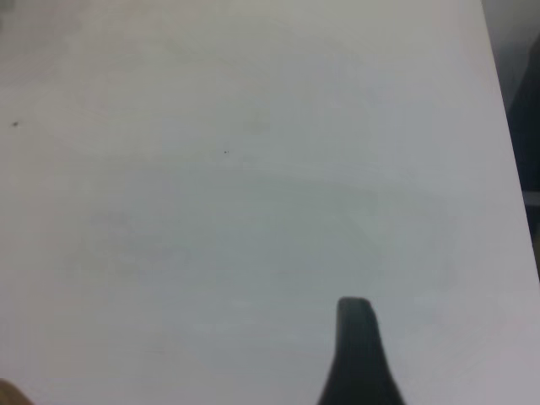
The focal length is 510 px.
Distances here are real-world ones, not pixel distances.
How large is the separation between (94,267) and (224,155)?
16.9cm

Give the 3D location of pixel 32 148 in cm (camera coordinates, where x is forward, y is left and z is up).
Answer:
(51.7, 23.2, 5.9)

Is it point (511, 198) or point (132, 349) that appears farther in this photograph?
point (511, 198)

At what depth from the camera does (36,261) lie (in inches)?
17.91

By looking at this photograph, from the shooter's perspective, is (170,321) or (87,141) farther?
(87,141)

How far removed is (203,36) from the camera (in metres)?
0.62

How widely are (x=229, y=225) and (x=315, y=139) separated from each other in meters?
0.14

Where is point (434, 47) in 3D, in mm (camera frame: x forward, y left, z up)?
(634, -207, 195)

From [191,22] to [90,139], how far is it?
205 millimetres

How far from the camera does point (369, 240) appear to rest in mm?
487

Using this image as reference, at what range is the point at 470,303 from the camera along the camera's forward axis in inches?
18.17

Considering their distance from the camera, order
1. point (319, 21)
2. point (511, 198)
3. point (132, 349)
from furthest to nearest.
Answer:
point (319, 21) > point (511, 198) > point (132, 349)

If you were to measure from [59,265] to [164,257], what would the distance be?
3.57 inches

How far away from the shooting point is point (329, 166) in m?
0.53

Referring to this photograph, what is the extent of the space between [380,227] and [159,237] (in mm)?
210

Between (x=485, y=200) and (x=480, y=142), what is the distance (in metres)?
0.08

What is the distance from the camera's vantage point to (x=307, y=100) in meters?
0.57

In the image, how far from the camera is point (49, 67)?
57.5cm

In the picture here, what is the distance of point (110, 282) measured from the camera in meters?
0.45

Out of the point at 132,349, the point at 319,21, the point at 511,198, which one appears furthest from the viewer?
the point at 319,21

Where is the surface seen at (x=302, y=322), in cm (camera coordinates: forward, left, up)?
(44.2, -3.2, -10.0)

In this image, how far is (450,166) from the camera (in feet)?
1.77

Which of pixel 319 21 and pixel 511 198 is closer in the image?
pixel 511 198
